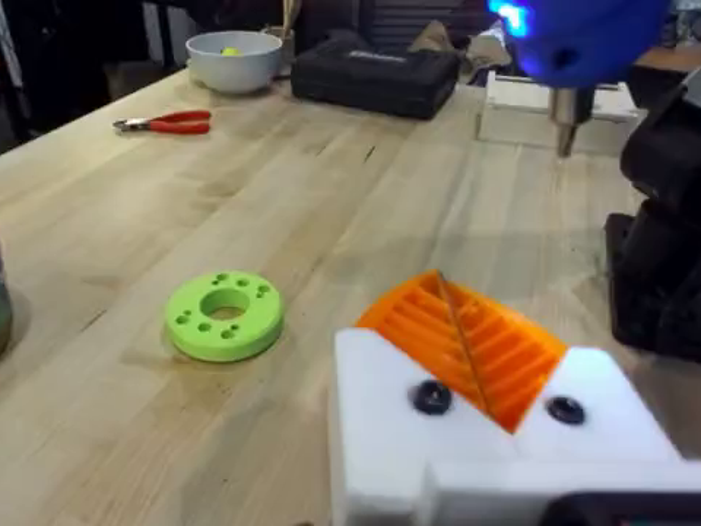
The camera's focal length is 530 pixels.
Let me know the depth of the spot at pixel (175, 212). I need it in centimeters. About 54.7 cm.
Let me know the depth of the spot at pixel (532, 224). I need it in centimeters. About 56.7 cm.
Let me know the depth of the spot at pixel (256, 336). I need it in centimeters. About 37.8 cm.
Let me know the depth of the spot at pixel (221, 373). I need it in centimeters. About 37.1 cm.
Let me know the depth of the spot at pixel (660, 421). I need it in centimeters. About 37.0 cm.
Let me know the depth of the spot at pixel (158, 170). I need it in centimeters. About 62.4 cm.
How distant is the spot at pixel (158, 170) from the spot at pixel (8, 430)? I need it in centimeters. Estimated: 37.4 cm.
